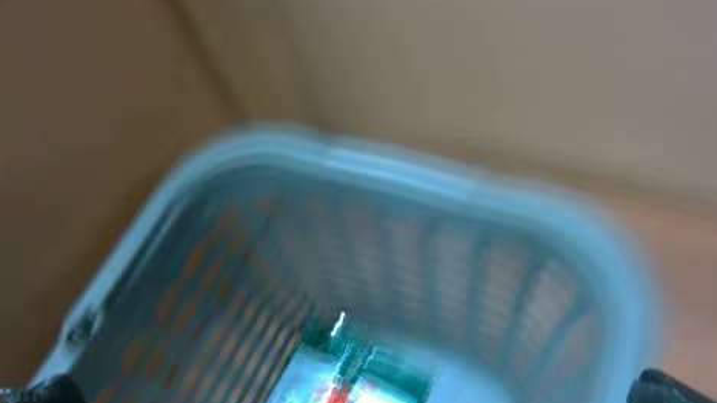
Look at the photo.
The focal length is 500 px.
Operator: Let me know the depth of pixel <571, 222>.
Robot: Around 273 millimeters.
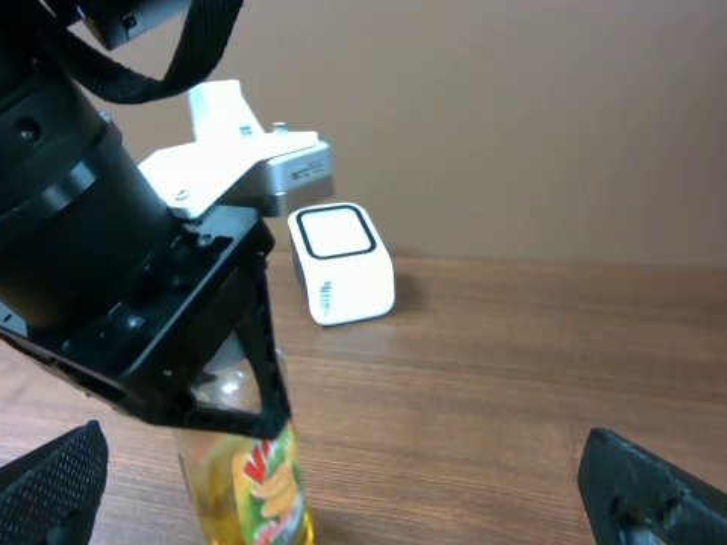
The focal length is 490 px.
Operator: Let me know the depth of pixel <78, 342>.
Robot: Around 132 millimeters.
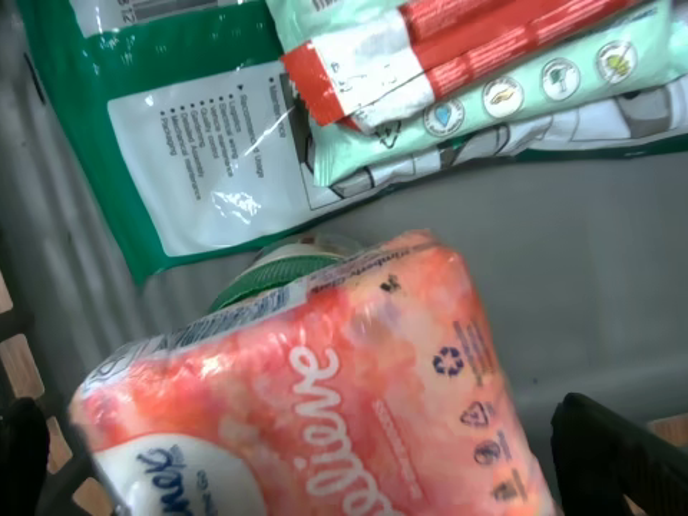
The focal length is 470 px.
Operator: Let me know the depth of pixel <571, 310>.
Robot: Around 192 millimeters.
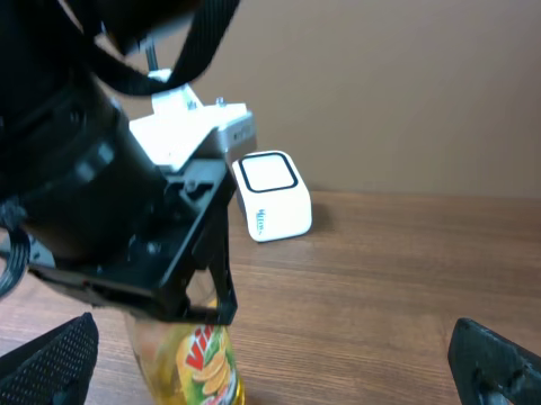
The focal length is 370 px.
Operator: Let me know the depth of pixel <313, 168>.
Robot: Around 618 millimeters.
